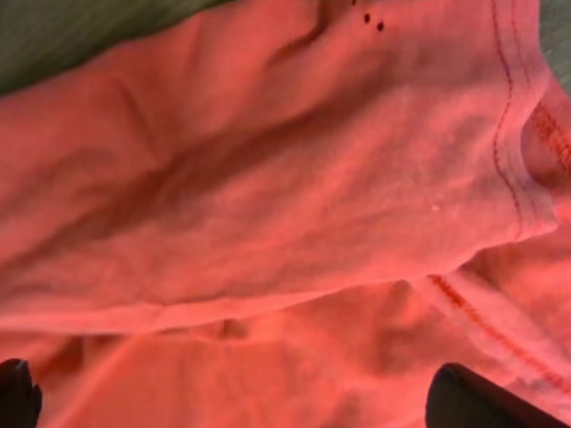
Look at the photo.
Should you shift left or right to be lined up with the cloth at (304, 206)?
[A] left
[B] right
[B] right
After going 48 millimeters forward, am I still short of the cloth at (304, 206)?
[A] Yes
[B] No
[A] Yes
